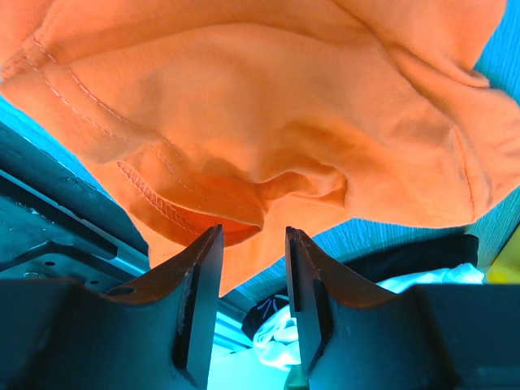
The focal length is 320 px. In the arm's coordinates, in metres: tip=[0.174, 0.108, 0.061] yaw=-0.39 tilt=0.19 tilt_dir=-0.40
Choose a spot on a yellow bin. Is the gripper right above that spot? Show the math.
Yellow bin: pixel (504, 271)
Where the gripper would land: (244, 183)
Gap right in the picture ≈ 0.311 m
Gap up in the picture ≈ -0.222 m
Picture right, in the arm's axes = (cos(yaw), sin(yaw)) = (cos(-0.39), sin(-0.39)) = (0.925, -0.380)
Picture up, in the arm's axes = (-sin(yaw), cos(yaw)) = (0.380, 0.925)
Move = gap right · picture right + gap up · picture up = 0.311 · (0.925, -0.380) + (-0.222) · (0.380, 0.925) = (0.203, -0.324) m
New position = tip + move = (0.174, 0.108) + (0.203, -0.324) = (0.377, -0.216) m
Length of the move = √(0.203² + (-0.324)²) = 0.382 m
Lined up (within 0.02 m)? 0.382 ≥ 0.02, so no
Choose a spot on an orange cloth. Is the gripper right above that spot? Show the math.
Orange cloth: pixel (255, 117)
Where the gripper would land: (244, 183)
Gap right in the picture ≈ 0.005 m
Gap up in the picture ≈ 0.045 m
Picture right, in the arm's axes = (cos(yaw), sin(yaw)) = (cos(-0.39), sin(-0.39)) = (0.925, -0.380)
Picture up, in the arm's axes = (-sin(yaw), cos(yaw)) = (0.380, 0.925)
Move = gap right · picture right + gap up · picture up = 0.005 · (0.925, -0.380) + 0.045 · (0.380, 0.925) = (0.022, 0.040) m
New position = tip + move = (0.174, 0.108) + (0.022, 0.040) = (0.196, 0.148) m
Length of the move = √(0.022² + 0.040²) = 0.046 m
Lined up (within 0.02 m)? 0.046 ≥ 0.02, so no
